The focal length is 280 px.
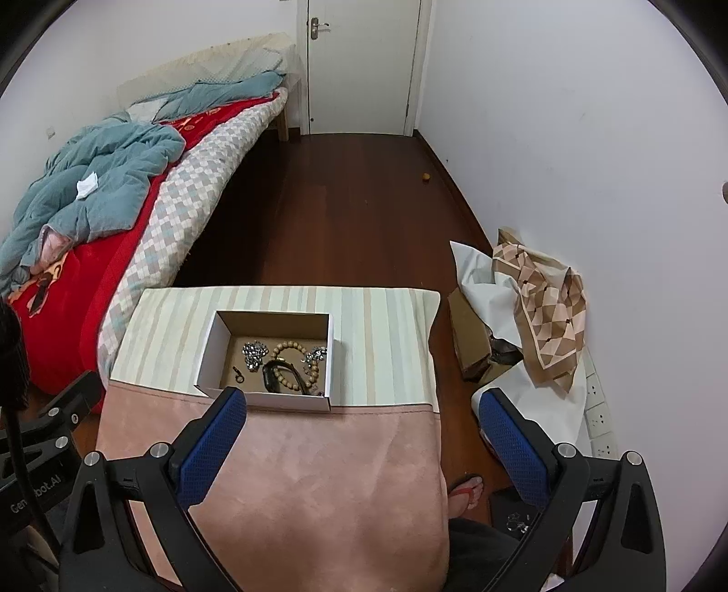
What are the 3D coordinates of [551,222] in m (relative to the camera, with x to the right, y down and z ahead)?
(0.613, -0.282, 0.729)

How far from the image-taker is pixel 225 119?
1.013 m

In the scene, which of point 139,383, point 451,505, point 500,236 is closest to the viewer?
point 139,383

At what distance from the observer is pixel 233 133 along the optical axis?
92.5 centimetres

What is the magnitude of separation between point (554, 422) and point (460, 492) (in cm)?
32.5

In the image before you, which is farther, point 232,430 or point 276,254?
point 276,254

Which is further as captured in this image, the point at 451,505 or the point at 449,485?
the point at 449,485

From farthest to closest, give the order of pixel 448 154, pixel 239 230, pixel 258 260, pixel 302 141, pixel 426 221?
pixel 302 141 → pixel 448 154 → pixel 426 221 → pixel 239 230 → pixel 258 260

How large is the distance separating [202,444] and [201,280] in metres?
1.176

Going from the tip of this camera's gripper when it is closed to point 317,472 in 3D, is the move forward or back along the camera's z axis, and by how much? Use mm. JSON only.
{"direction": "forward", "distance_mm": 195}

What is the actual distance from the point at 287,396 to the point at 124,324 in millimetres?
402

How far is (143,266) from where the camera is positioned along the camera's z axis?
484 millimetres

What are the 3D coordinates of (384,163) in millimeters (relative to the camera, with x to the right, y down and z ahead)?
(146, -974, 1696)

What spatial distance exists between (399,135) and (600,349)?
2.220 meters

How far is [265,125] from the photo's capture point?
1.152 metres

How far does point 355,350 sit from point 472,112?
1.375 metres

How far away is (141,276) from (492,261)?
1011mm

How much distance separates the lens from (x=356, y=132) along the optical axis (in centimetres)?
202.0

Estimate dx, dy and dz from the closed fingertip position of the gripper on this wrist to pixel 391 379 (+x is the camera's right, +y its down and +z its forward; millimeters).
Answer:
(43, 69, 279)

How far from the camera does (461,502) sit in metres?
0.604

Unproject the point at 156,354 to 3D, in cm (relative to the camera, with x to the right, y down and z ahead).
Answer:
(-36.5, 8.0, 39.6)

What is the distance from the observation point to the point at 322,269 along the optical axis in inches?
44.06

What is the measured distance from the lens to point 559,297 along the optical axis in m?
0.636

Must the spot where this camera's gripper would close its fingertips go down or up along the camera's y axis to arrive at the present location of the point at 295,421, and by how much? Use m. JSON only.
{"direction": "down", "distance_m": 0.121}

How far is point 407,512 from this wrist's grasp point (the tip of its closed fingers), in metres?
0.292

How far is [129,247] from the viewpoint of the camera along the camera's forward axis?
484mm

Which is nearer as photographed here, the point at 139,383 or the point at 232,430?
the point at 232,430
